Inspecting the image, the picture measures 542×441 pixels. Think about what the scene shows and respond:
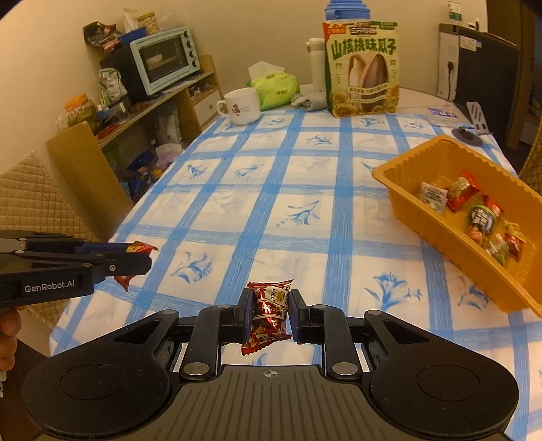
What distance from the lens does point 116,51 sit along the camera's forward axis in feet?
2.518

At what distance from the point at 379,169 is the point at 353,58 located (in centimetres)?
35.4

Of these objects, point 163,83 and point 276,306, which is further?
point 163,83

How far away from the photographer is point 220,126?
0.638 m

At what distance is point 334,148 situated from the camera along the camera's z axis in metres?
0.460

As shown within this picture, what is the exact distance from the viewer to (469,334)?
0.625 feet

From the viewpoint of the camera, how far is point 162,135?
1199 mm

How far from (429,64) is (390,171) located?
3.636ft

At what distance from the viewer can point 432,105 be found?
579 mm

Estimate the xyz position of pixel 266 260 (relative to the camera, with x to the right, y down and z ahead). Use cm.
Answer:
(-0.4, 3.1, 30.7)

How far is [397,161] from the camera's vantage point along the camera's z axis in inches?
11.62

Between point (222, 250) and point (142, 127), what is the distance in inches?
52.16

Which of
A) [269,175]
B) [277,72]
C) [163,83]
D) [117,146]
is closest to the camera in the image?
[269,175]

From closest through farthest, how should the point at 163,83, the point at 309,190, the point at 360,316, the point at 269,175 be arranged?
1. the point at 360,316
2. the point at 309,190
3. the point at 269,175
4. the point at 163,83

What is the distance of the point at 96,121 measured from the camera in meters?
0.829

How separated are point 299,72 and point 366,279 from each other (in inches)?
48.95

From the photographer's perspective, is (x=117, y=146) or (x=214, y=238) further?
(x=117, y=146)

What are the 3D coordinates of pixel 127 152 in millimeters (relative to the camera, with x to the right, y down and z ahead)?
(-775, -448, 1183)

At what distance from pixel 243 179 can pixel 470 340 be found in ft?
1.346

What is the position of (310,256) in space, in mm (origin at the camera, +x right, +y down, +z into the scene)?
(49, 26, 299)

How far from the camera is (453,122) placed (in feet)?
1.534

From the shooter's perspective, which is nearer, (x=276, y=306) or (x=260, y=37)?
(x=276, y=306)

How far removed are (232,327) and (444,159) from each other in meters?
0.428
